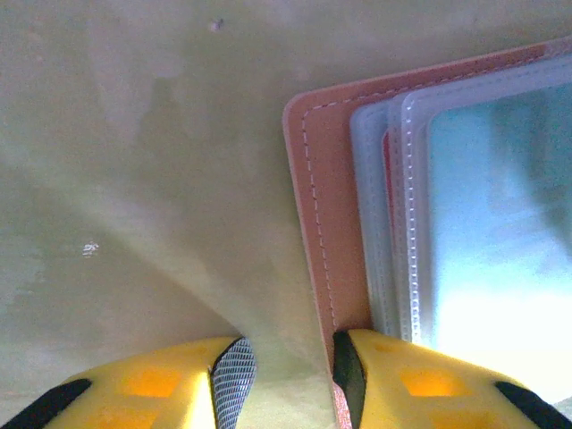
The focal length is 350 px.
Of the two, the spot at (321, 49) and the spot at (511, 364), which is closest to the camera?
spot at (321, 49)
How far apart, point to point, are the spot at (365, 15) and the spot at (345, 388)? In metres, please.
0.083
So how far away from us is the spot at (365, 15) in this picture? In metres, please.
0.063
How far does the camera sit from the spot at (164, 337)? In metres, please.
0.077
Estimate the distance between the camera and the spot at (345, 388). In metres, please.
0.088
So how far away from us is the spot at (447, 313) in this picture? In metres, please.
0.082
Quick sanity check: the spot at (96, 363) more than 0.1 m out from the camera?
nope
